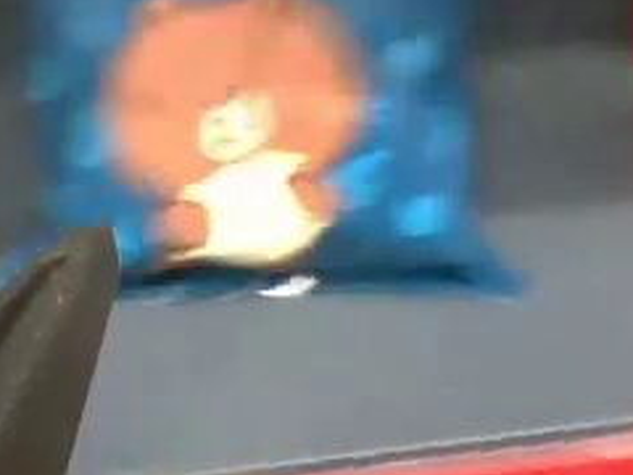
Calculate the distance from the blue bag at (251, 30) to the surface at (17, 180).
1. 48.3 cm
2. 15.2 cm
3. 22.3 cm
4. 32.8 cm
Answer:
2. 15.2 cm
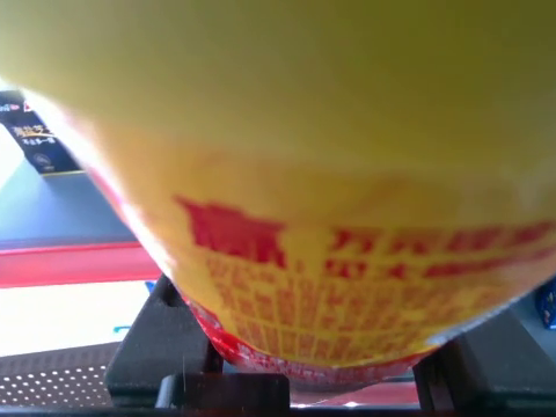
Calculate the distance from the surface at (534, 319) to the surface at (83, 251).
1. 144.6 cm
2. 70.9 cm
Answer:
2. 70.9 cm
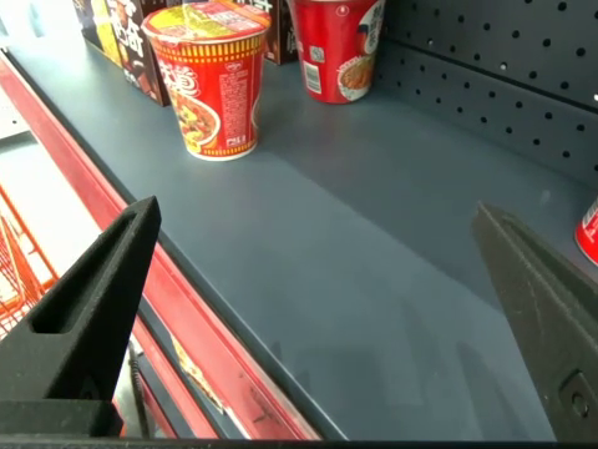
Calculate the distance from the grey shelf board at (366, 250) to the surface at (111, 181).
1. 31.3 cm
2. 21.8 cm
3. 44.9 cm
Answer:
2. 21.8 cm
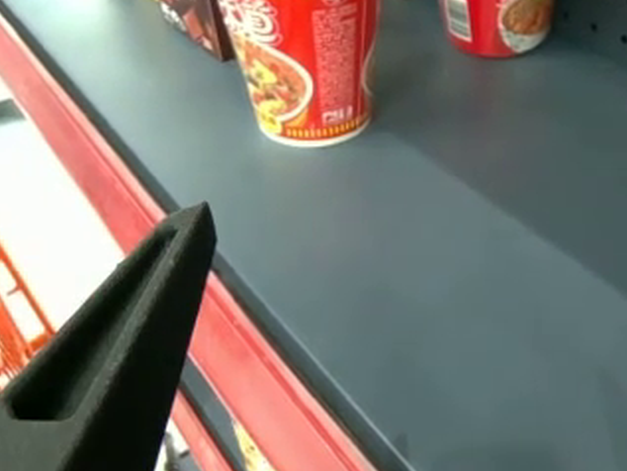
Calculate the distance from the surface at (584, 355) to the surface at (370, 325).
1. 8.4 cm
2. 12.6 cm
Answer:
1. 8.4 cm
